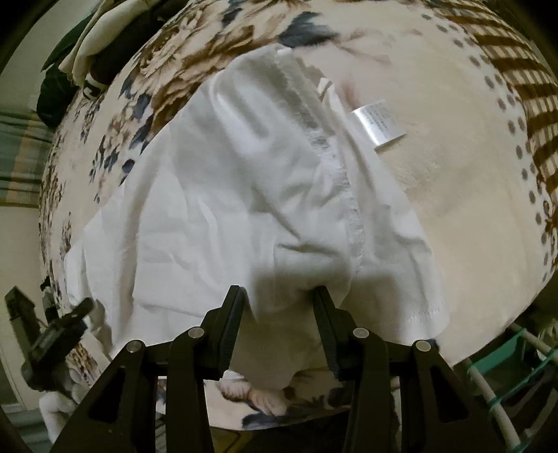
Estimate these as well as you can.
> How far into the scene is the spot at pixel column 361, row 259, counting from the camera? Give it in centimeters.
12.4 cm
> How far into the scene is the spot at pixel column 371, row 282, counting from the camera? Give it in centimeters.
12.4 cm
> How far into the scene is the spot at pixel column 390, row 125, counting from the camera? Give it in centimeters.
10.9 cm
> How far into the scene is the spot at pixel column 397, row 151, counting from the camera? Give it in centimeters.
11.2 cm
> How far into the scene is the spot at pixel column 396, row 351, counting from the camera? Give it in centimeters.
6.5 cm
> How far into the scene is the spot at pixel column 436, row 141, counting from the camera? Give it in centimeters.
10.1 cm
